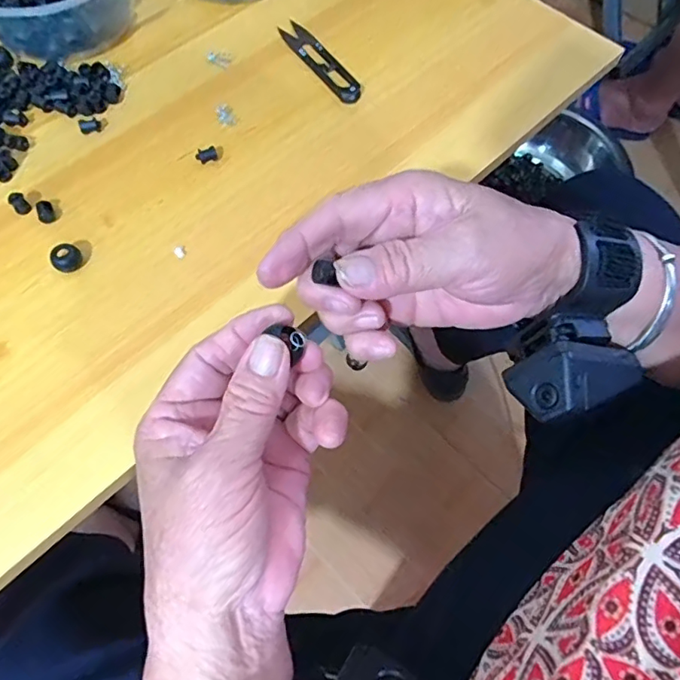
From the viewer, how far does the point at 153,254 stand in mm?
331

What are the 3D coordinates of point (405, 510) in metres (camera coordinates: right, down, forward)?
(0.090, 0.236, 0.728)

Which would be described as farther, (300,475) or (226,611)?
(300,475)

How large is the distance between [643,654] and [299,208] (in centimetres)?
28.8

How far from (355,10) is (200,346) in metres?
0.354

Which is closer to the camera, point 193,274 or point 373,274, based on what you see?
point 373,274

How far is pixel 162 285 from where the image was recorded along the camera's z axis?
32.1cm

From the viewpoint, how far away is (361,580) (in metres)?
0.694

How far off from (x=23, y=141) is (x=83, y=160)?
4.4 centimetres

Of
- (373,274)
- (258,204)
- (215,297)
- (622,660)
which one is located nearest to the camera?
(622,660)

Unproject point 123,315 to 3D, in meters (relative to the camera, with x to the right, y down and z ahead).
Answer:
(-0.129, -0.014, 0.313)

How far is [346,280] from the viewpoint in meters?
0.204

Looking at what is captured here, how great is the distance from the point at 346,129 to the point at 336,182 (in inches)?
1.96

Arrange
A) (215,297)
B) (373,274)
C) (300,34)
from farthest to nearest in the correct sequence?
(300,34) → (215,297) → (373,274)

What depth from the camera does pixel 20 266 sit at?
32.2 centimetres

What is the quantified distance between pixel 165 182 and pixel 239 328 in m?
0.194

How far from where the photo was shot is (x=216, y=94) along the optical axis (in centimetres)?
38.5

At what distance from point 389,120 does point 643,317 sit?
0.230 meters

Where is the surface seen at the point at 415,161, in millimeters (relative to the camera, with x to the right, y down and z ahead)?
(52, -124, 366)

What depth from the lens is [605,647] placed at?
0.155m

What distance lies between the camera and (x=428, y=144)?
0.371 metres

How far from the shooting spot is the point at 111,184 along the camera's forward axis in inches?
13.91

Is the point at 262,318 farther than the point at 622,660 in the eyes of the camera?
Yes
